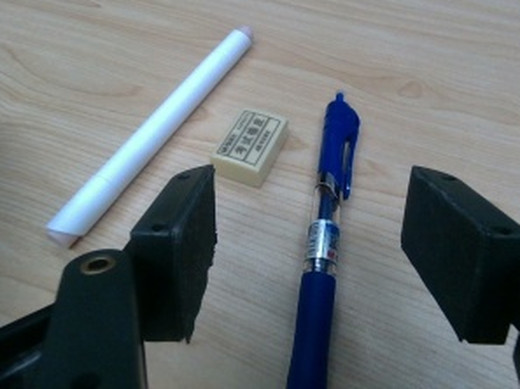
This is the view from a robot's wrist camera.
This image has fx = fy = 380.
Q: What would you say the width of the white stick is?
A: 1.2 centimeters
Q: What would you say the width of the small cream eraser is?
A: 2.3 centimeters
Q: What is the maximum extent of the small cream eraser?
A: 3.4 centimeters
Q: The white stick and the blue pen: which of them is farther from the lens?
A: the white stick
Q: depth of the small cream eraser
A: 15.6 centimeters
